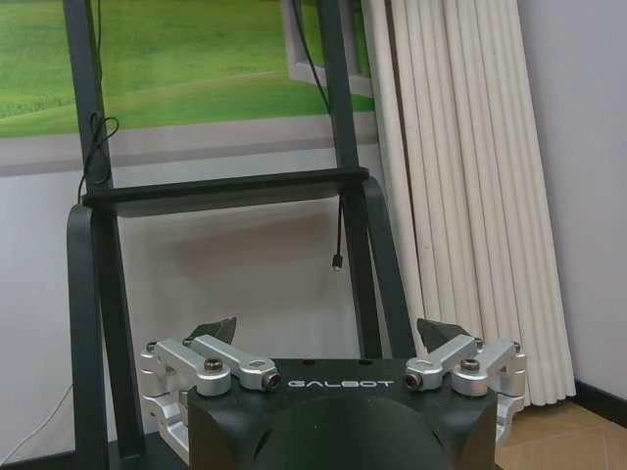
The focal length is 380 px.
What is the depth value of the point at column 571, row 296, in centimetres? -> The depth of the point at column 571, row 296 is 90.1 centimetres.
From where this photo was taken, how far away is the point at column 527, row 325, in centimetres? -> By my estimate, the point at column 527, row 325 is 88.5 centimetres from the camera.
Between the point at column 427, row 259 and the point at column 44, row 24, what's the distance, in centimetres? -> The distance separating the point at column 427, row 259 and the point at column 44, row 24 is roughly 101.5 centimetres.
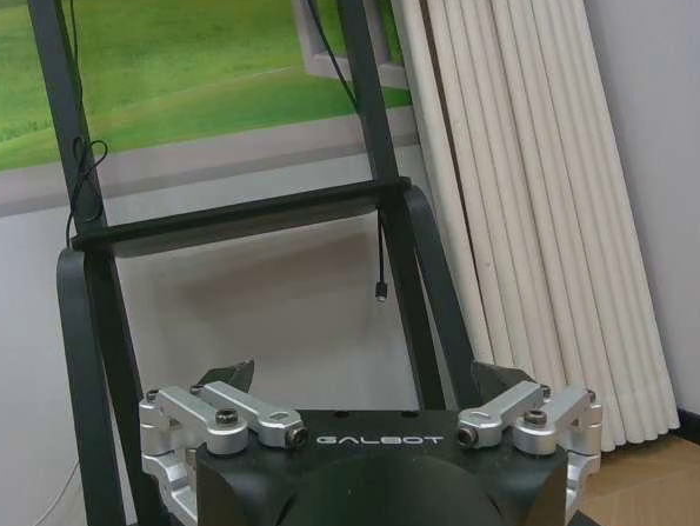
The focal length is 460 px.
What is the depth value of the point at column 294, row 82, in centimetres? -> The depth of the point at column 294, row 82 is 94.9 centimetres.
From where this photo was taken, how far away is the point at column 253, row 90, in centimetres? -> By my estimate, the point at column 253, row 90 is 93.3 centimetres from the camera.
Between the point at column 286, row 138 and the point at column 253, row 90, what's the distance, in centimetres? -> The distance separating the point at column 286, row 138 and the point at column 253, row 90 is roughly 11.8 centimetres.
